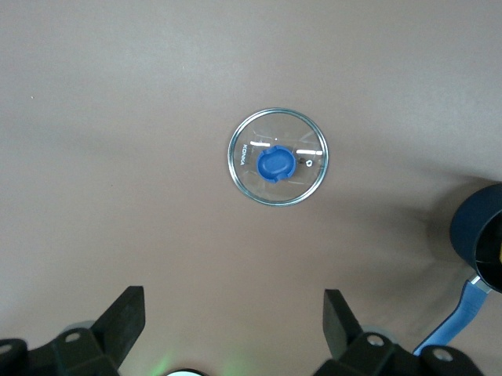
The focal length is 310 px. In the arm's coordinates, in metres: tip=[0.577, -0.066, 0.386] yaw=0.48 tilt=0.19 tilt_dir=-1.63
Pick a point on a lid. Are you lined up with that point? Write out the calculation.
Lid: pixel (276, 157)
Where the gripper would land: (267, 178)
Gap right in the picture ≈ 0.015 m
Gap up in the picture ≈ 0.034 m
Picture right, in the arm's axes = (cos(yaw), sin(yaw)) = (cos(0.48), sin(0.48)) = (0.887, 0.462)
Picture up, in the arm's axes = (-sin(yaw), cos(yaw)) = (-0.462, 0.887)
Move = gap right × picture right + gap up × picture up = 0.015 × (0.887, 0.462) + 0.034 × (-0.462, 0.887) = (-0.002, 0.037) m
Goal = tip + move = (0.577, -0.066) + (-0.002, 0.037) = (0.575, -0.029) m
Length of the move = √((-0.002)² + 0.037²) = 0.037 m
Lined up (within 0.02 m)? 0.037 ≥ 0.02, so no
